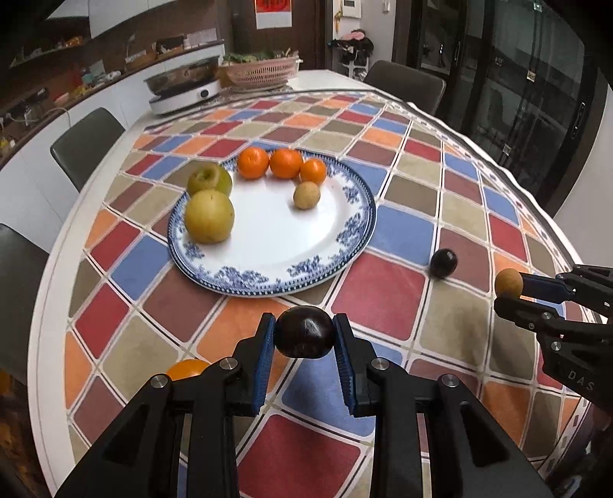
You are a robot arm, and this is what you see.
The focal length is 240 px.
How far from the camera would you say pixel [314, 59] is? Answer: 66.9 inches.
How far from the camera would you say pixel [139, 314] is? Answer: 6.8 inches.
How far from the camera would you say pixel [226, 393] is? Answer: 2.6 inches.
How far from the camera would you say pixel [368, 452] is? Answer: 4.5 inches.
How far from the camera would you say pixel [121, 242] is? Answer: 9.0 inches.
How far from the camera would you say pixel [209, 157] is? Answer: 12.9 inches.
